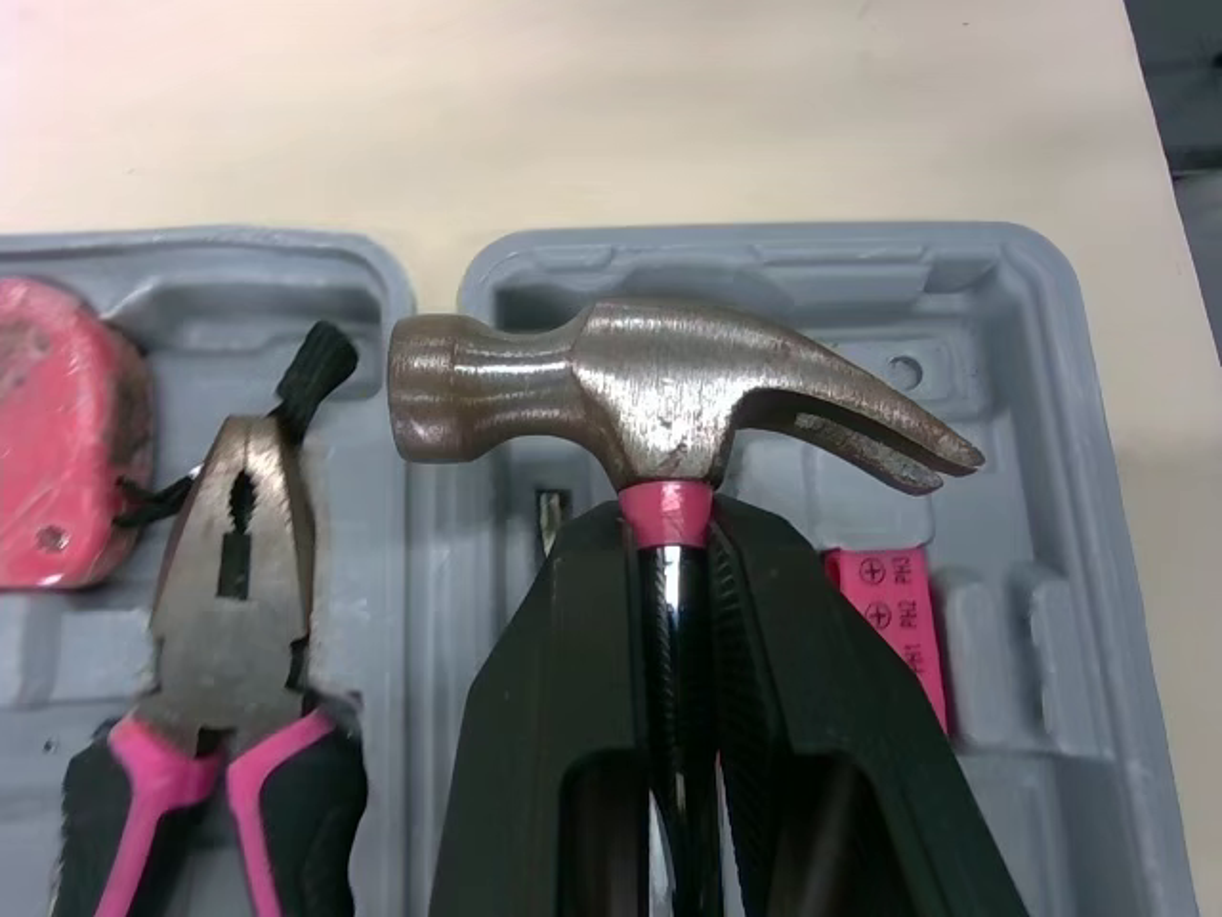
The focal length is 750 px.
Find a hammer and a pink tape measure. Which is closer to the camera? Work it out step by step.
Hammer: pixel (650, 392), depth ≈ 9.5 cm
Pink tape measure: pixel (56, 459), depth ≈ 13.6 cm
Comparison: 9.5 < 13.6
Closer: hammer
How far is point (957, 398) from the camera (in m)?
0.145
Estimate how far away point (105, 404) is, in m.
0.139
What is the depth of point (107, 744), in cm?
13.0
